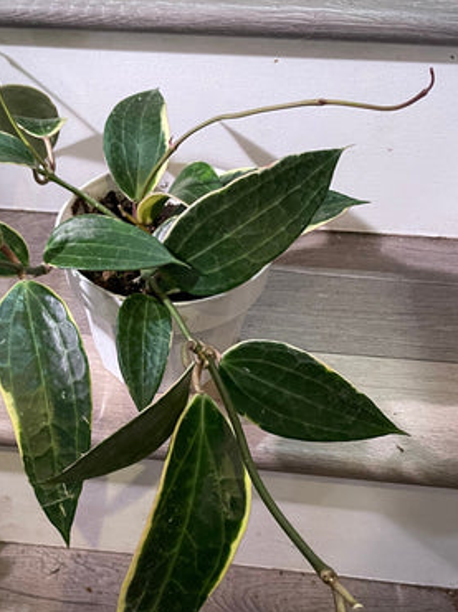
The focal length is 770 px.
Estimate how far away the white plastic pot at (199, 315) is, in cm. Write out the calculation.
Endpoints: (56, 220), (242, 328)
Real span ≈ 17.9 cm
Apparent span = √((242 - 56)² + (328 - 220)²) = 215 px
Distance = focal length × real span / apparent span = 770 × 17.9 / 215 = 64.1 cm
